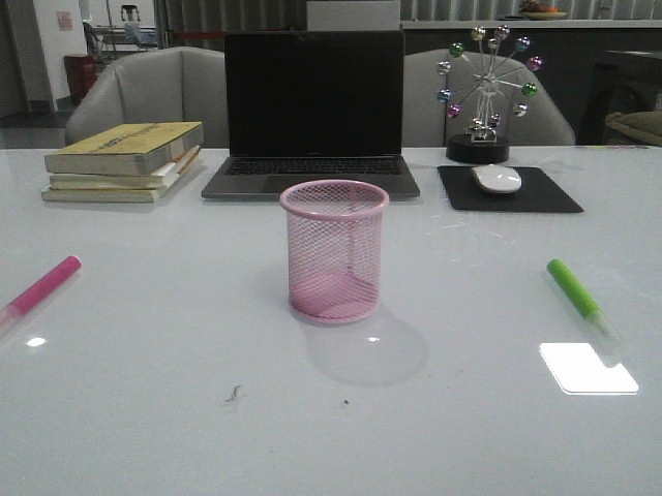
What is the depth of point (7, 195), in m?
0.737
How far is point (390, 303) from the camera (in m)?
0.456
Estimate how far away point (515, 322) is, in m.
0.427
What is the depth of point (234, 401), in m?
0.340
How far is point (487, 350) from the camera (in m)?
0.391
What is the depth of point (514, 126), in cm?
107.4
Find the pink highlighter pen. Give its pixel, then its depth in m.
(72, 264), 0.500 m
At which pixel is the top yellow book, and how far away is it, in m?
(145, 149), 0.719 m
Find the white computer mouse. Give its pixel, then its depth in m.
(491, 179), 0.705 m
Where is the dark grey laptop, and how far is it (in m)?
(303, 105), 0.868 m
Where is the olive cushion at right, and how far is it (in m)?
(647, 125), 1.548 m
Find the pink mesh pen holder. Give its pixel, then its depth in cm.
(335, 226), 38.5 cm
